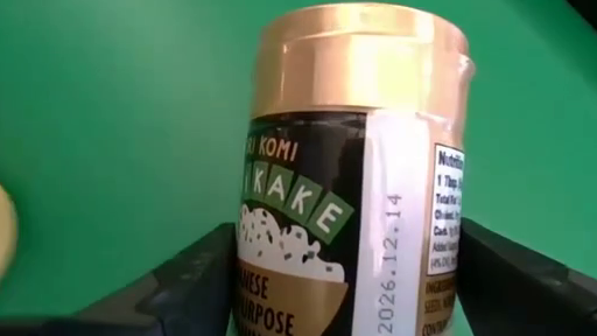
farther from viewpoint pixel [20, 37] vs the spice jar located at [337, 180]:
pixel [20, 37]
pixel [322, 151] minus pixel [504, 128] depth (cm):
-9.0
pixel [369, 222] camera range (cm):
8.5
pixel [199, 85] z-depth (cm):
17.9
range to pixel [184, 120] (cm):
17.5
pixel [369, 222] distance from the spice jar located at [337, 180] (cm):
1.2
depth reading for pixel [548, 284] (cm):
6.6
